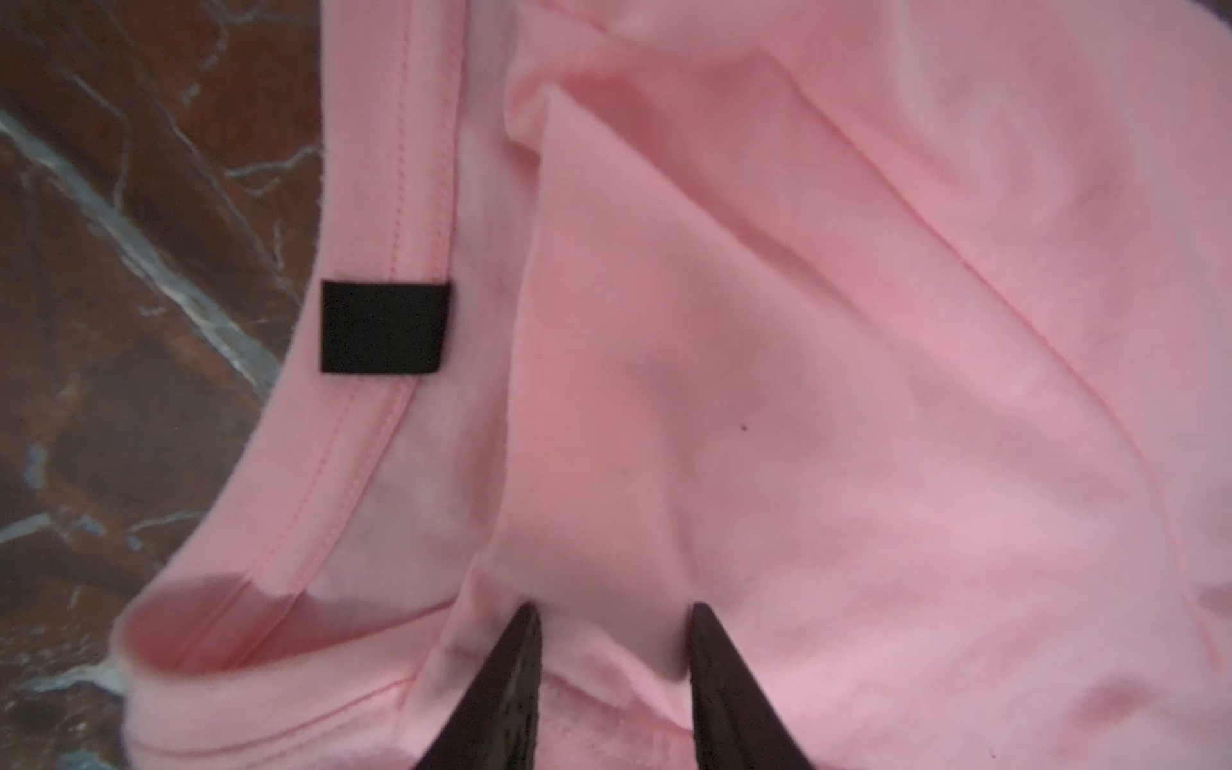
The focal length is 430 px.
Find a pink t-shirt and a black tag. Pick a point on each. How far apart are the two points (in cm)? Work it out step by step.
Pink t-shirt: pixel (831, 249), depth: about 8.4 cm
Black tag: pixel (382, 322), depth: about 7.9 cm
Offset in the image plane: about 8.6 cm
Depth offset = 8.4 - 7.9 = 0.5 cm
Total distance = sqrt(offset in the image plane^2 + depth offset^2) = sqrt(8.6^2 + 0.5^2) = 8.6 cm
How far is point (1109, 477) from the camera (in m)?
0.094
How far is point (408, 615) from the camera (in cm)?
9.0
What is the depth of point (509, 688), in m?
0.071
